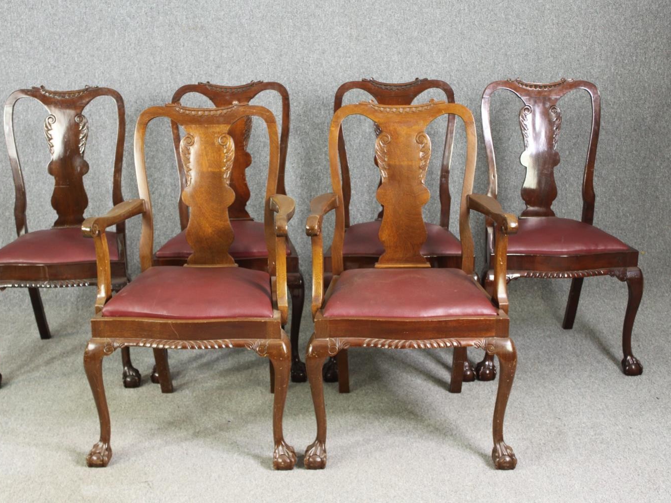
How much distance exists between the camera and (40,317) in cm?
311

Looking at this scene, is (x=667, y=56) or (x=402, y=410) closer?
(x=402, y=410)

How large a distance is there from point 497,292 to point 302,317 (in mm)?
1540

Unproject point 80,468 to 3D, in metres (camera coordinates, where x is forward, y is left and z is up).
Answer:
(2.12, 0.77, -0.65)

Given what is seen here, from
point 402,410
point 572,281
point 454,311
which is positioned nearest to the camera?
point 454,311

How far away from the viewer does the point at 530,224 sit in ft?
8.99

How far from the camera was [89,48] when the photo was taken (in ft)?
10.6

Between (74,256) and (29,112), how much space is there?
115 cm

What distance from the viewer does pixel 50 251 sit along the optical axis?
256cm

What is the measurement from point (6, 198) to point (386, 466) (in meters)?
2.39

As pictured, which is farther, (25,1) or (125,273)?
(25,1)

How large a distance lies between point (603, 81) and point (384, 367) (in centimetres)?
174

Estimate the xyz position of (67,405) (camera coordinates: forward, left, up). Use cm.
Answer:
(252, 96, -55)

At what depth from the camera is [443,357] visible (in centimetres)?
292

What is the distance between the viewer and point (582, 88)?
3.06 m

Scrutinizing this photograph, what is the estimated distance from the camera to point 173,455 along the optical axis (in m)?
2.19

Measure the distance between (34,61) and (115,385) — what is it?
160cm

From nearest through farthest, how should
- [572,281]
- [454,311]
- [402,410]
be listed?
[454,311] → [402,410] → [572,281]

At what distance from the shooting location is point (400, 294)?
6.73 feet

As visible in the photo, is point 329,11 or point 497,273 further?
point 329,11

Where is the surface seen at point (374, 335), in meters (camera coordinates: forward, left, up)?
(2.01, -0.11, -0.24)

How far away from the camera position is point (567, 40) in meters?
3.29

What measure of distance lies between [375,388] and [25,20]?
2.30m
